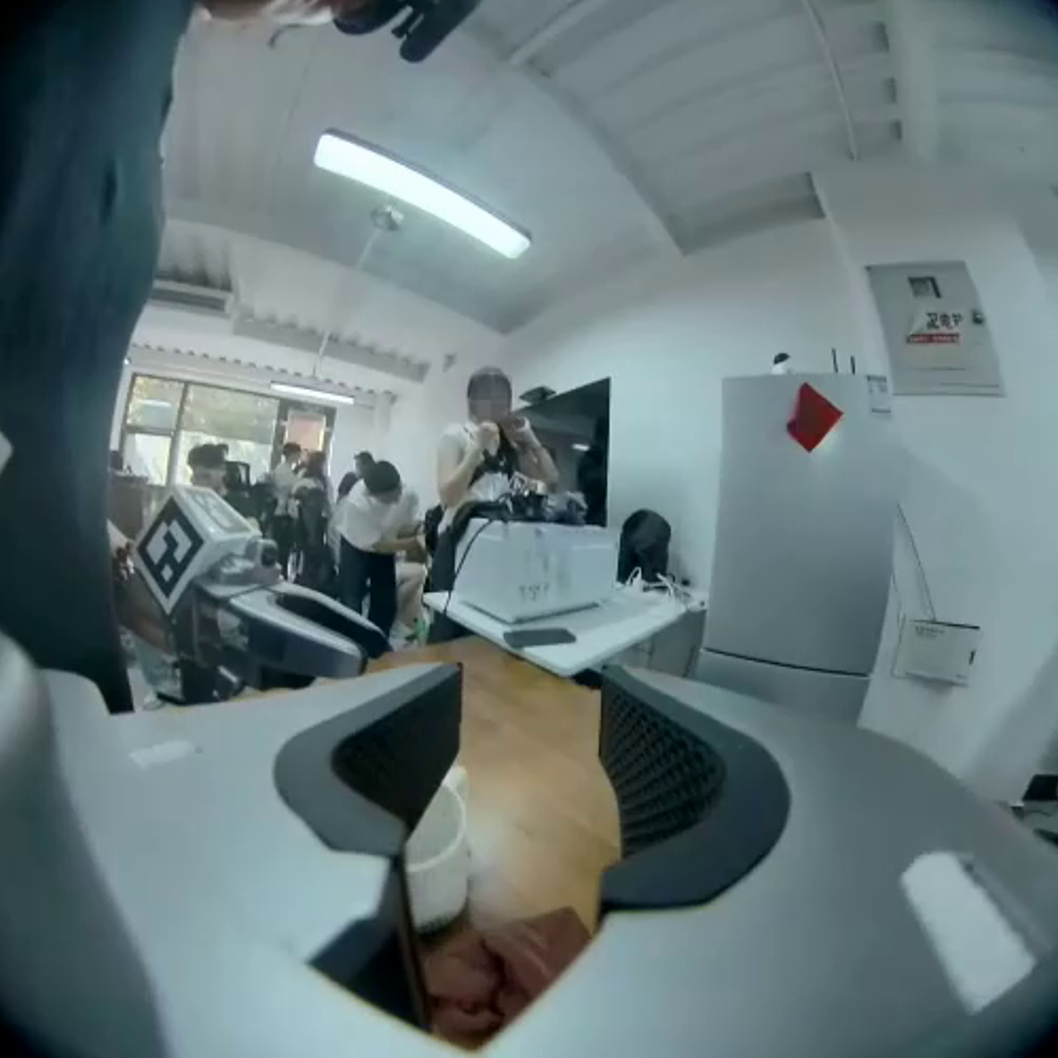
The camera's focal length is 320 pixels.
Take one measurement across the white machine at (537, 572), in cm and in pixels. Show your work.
Actual size ≈ 50.3 cm
Edge pixels: (457, 566), (614, 578)
Size in pixels = √((614 - 457)² + (578 - 566)²) = 157 px
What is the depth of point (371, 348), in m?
3.557
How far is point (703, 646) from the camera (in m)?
0.907
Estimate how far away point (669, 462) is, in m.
1.607
